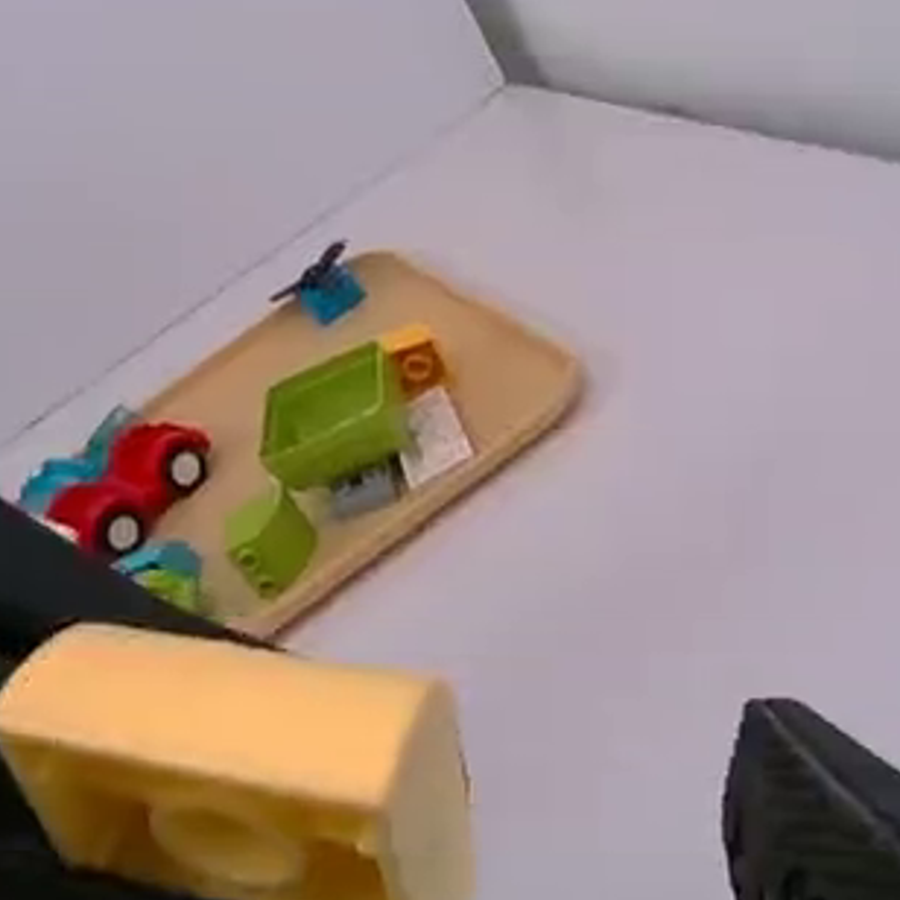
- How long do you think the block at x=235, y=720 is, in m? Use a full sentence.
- Along its longest axis, the block at x=235, y=720 measures 0.041 m.
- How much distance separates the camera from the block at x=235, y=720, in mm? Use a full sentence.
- Relative to the camera, the block at x=235, y=720 sits at a depth of 86 mm.
